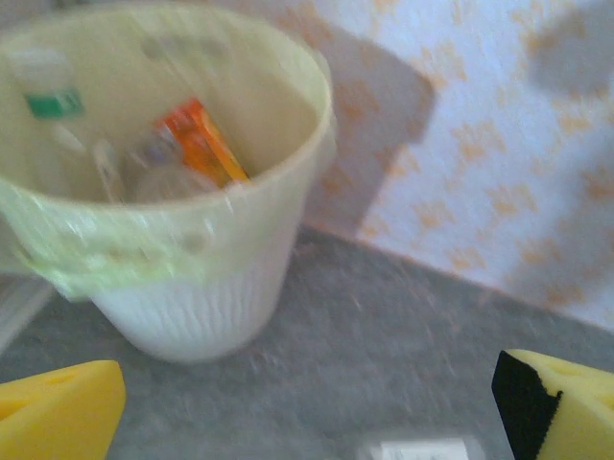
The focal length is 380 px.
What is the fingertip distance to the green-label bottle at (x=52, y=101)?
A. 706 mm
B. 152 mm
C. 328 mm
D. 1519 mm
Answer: C.
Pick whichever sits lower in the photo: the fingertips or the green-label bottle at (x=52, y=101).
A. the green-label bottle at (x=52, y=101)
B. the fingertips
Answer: B.
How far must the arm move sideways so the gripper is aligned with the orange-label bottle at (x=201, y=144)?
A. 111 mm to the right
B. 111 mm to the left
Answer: B.
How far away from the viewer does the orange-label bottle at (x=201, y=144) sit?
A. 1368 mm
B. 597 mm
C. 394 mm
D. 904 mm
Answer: C.
